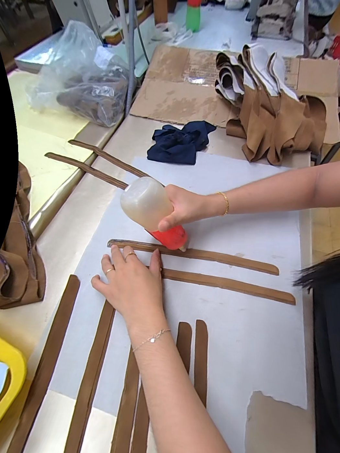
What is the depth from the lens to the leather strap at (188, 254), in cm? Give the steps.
Edges: (109, 240), (278, 269)
True size across the line of sight ~ 33.1 cm
Size in pixels = sqrt((278 - 109)**2 + (269 - 240)**2) = 171 px
Focal length ~ 190 px
Distance from the camera = focal length * true size / size in pixels = 190 * 33.1 / 171 = 36.8 cm
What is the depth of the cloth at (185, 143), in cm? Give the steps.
Edges: (147, 158), (216, 128)
True size across the line of sight ~ 19.9 cm
Size in pixels = sqrt((216 - 147)**2 + (158 - 128)**2) = 75 px
Distance from the camera = focal length * true size / size in pixels = 190 * 19.9 / 75 = 50.4 cm
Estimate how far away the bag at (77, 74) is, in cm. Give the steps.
Edges: (87, 26), (35, 109)
True size across the line of sight ~ 30.3 cm
Size in pixels = sqrt((87 - 35)**2 + (109 - 26)**2) = 98 px
Distance from the camera = focal length * true size / size in pixels = 190 * 30.3 / 98 = 58.7 cm
